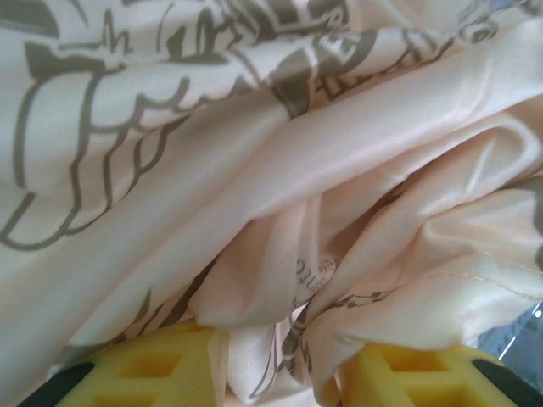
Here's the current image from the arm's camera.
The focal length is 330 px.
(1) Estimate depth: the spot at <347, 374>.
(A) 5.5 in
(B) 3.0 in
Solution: B
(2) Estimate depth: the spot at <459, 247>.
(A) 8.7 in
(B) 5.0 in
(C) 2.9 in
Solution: C
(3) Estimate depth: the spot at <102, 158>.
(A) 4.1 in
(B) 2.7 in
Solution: B
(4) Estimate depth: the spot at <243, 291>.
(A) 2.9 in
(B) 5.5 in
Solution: A
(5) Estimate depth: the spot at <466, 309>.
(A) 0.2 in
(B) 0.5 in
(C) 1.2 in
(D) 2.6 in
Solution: D
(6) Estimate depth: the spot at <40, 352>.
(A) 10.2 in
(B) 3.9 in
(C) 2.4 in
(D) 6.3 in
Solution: C
